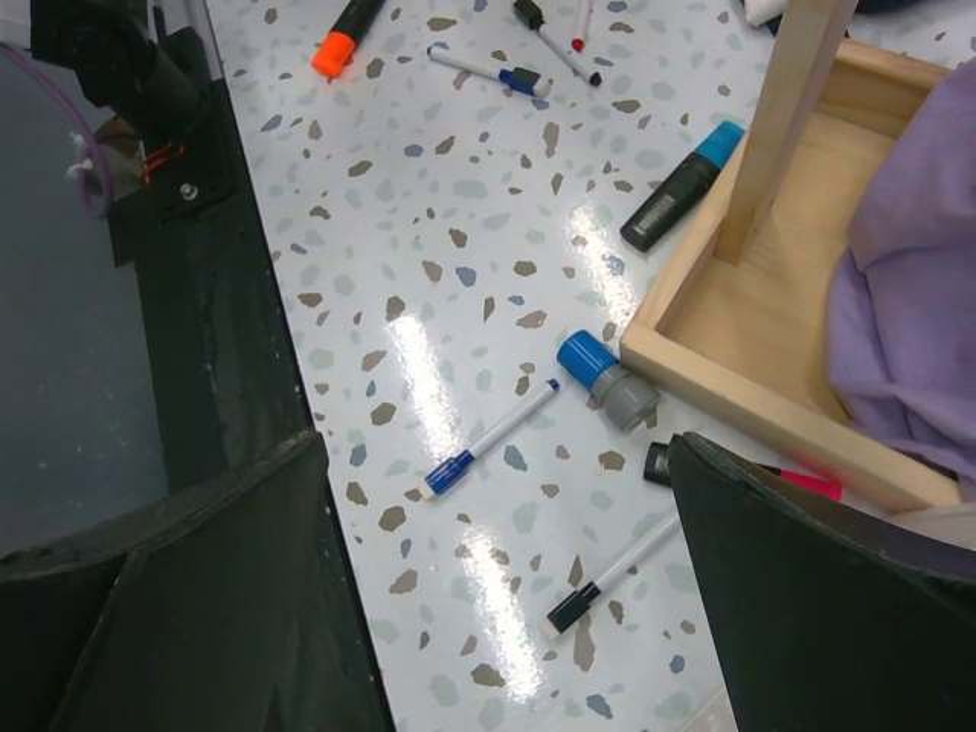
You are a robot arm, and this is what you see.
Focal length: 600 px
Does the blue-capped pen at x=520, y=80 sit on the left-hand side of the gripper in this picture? No.
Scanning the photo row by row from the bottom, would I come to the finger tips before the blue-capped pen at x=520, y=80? Yes.
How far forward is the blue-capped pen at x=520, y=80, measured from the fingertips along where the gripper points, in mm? 382 mm.
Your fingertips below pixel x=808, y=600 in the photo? No.
